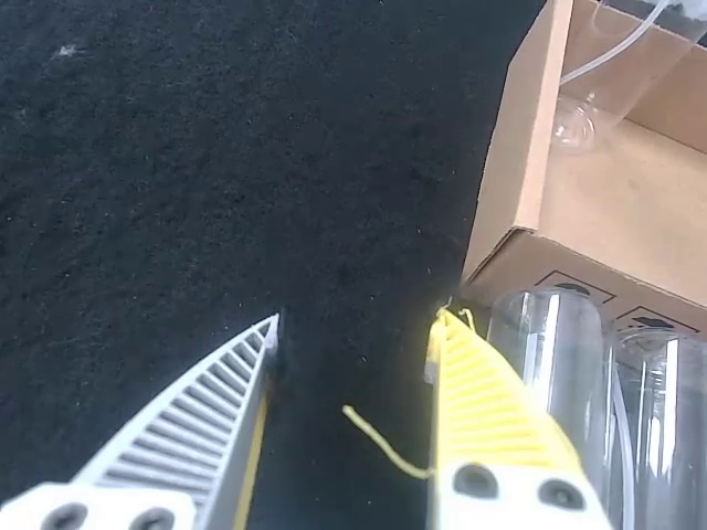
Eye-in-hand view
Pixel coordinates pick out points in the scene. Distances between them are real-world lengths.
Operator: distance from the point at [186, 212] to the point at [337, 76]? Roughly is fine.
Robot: 113 mm
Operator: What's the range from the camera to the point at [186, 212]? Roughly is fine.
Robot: 203 mm
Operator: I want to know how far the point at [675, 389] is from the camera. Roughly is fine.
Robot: 168 mm
